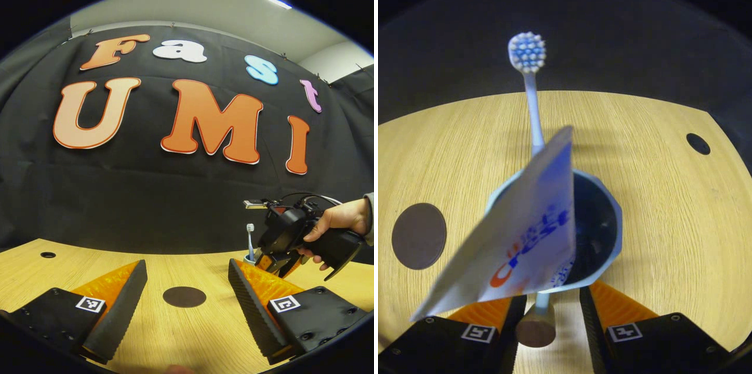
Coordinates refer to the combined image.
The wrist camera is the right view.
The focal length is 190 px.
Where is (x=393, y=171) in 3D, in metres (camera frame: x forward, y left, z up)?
(0.221, 0.292, 0.039)

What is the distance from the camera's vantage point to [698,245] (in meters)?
0.182

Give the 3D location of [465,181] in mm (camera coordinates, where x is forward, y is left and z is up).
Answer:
(218, 127, 10)

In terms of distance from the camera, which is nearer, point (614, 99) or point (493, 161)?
point (493, 161)

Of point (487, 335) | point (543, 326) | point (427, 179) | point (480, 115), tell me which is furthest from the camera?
point (480, 115)

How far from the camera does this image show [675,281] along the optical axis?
0.161 metres

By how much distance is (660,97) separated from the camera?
1.070 ft

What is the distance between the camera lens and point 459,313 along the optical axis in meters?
0.072

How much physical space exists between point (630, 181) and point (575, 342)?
22.1 cm

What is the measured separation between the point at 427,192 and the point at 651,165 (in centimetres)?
31.5

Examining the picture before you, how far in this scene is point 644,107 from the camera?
0.321 metres

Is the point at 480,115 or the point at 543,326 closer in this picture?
the point at 543,326

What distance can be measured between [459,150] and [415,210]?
11.9cm

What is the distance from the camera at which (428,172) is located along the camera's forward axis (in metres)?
0.222

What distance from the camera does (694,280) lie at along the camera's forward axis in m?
0.160

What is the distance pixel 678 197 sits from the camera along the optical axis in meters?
0.223

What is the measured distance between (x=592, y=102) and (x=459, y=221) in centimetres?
30.7

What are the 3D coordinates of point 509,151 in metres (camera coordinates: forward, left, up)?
(0.252, 0.078, 0.058)

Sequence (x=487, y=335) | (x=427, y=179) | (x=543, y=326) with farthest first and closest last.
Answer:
(x=427, y=179) → (x=543, y=326) → (x=487, y=335)

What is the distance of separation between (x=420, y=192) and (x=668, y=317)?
11.76 inches

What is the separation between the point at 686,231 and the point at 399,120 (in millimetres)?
610

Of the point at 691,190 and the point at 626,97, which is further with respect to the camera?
the point at 626,97

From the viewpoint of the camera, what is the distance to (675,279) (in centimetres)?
16.2
